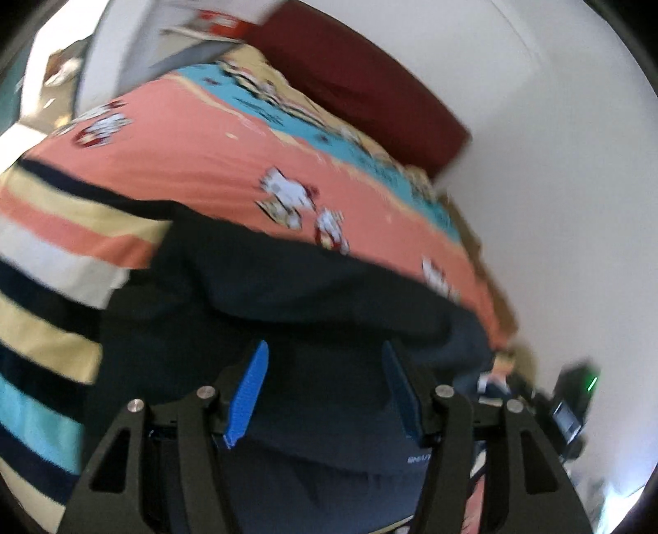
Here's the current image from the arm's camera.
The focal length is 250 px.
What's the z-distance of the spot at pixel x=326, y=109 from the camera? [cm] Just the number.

115.8

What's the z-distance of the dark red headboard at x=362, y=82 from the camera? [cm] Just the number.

105.9

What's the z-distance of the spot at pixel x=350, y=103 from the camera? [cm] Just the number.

114.4

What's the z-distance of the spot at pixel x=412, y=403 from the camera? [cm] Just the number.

7.4

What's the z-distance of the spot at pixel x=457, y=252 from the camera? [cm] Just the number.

105.3

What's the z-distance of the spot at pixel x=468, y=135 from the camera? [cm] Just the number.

129.7

